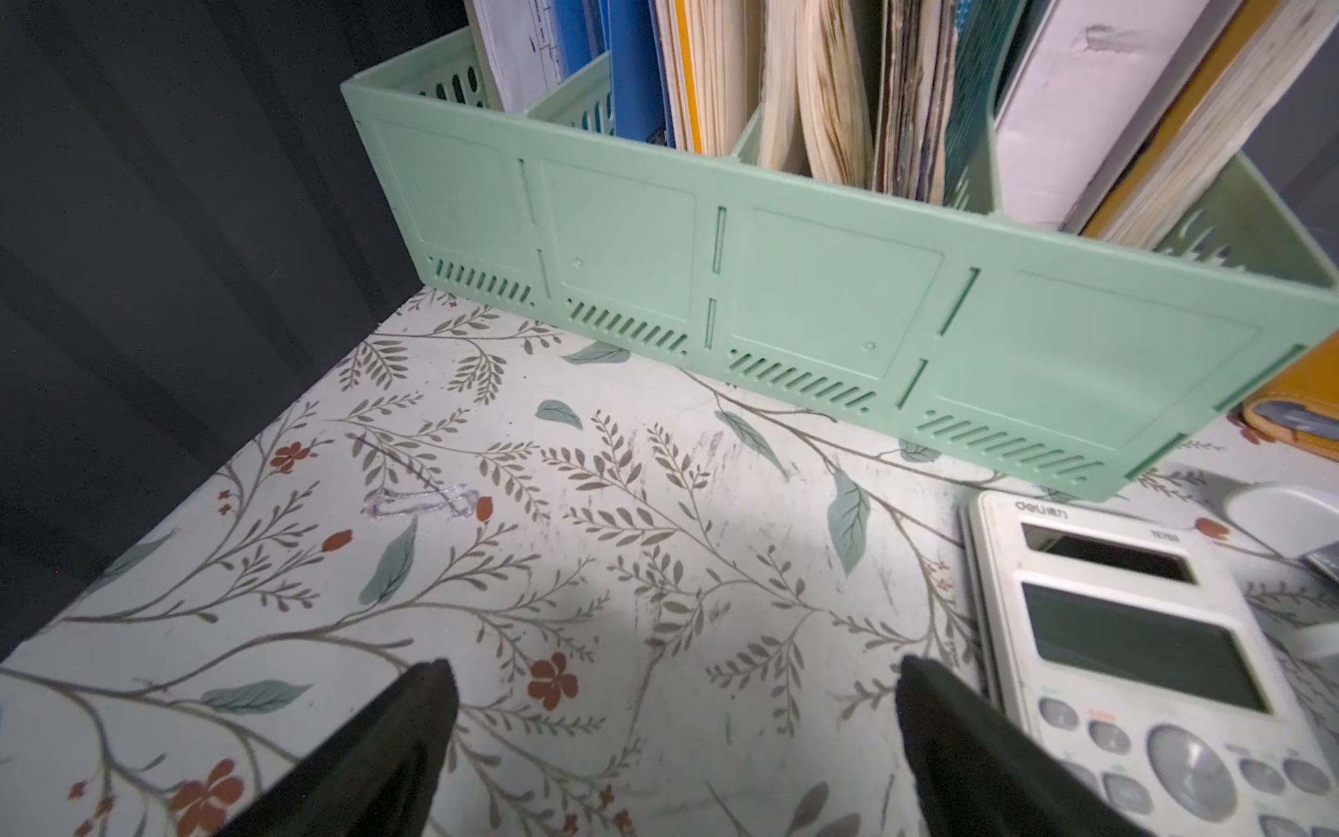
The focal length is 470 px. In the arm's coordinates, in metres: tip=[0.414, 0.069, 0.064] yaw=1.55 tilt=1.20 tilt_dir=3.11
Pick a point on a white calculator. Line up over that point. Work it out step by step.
White calculator: pixel (1132, 667)
Going straight down, the gripper lands at: (663, 735)
Error right in the picture: about 0.132 m
Error up in the picture: about 0.014 m
Picture right, in the arm's axes = (cos(yaw), sin(yaw)) = (cos(1.55), sin(1.55)) = (0.021, 1.000)
Picture up, in the arm's axes = (-sin(yaw), cos(yaw)) = (-1.000, 0.021)
Move = error right * picture right + error up * picture up = 0.132 * (0.021, 1.000) + 0.014 * (-1.000, 0.021) = (-0.011, 0.132) m
New position = tip + move = (0.414, 0.069) + (-0.011, 0.132) = (0.403, 0.201) m
Distance to move = sqrt((-0.011)^2 + 0.132^2) = 0.132 m
Lined up before the move (within 0.02 m)? 0.132 >= 0.02, so no
